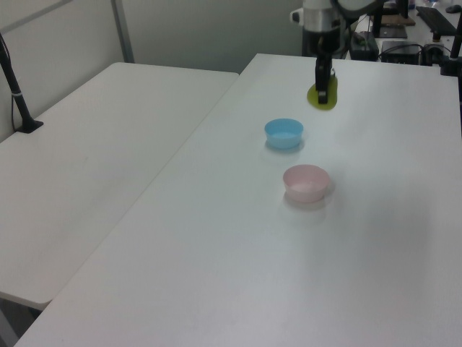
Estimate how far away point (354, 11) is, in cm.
83.4
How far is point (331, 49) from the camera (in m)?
0.995
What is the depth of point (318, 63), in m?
1.012
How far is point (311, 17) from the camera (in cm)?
95.6
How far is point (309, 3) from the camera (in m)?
0.945
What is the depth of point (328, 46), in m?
0.990
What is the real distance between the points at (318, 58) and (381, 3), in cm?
21.2
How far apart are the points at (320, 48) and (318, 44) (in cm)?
1.0
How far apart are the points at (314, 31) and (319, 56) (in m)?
0.059
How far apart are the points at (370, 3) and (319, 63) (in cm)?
21.2
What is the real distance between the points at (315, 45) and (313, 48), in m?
0.008
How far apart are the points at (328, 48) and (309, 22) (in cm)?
7.3
